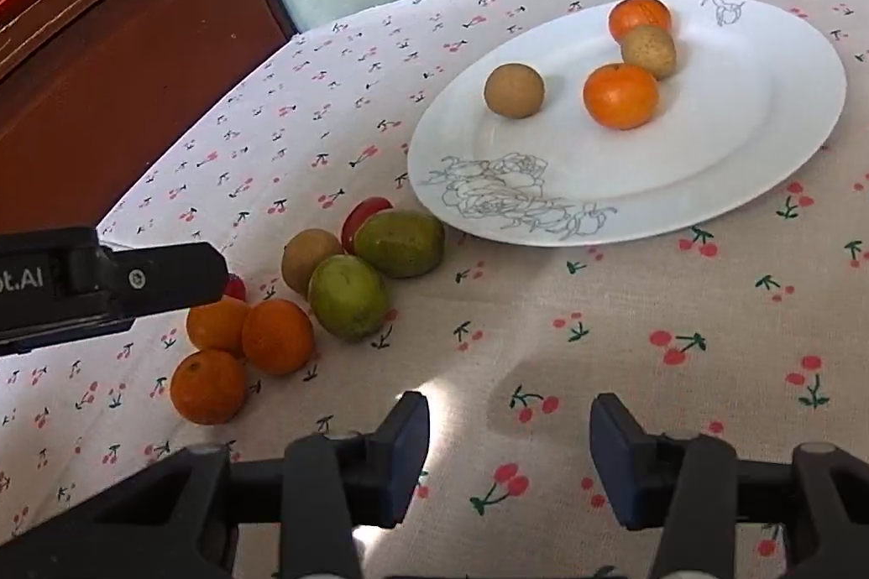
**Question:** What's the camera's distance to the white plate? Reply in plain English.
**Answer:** I'd estimate 25.0 cm.

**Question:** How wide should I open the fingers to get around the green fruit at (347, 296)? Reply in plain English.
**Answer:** Something like 2.9 cm.

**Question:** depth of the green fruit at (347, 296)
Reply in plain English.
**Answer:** Close to 22.2 cm.

